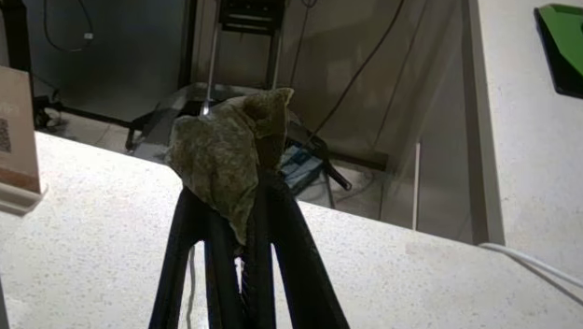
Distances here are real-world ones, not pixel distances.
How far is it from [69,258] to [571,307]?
49.2 cm

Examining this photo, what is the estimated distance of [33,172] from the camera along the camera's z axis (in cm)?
59.9

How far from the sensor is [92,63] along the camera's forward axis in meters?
1.730

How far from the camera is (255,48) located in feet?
5.025

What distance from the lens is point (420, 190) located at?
1.291 meters

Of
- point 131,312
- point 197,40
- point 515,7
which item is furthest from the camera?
point 197,40

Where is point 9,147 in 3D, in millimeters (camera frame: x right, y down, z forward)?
(-289, -19, 581)

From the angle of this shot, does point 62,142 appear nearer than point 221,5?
Yes

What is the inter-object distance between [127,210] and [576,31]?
794 mm

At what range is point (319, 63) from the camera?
1.701m

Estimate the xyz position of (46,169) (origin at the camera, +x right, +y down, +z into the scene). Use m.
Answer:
(-0.280, 0.005, 0.653)

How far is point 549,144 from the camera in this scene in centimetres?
83.4

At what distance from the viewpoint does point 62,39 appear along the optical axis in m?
1.689

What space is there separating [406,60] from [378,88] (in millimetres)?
111

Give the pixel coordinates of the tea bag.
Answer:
[230, 150]

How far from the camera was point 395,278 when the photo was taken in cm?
62.0

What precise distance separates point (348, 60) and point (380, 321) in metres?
1.181

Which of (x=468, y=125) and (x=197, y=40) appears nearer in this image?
(x=468, y=125)
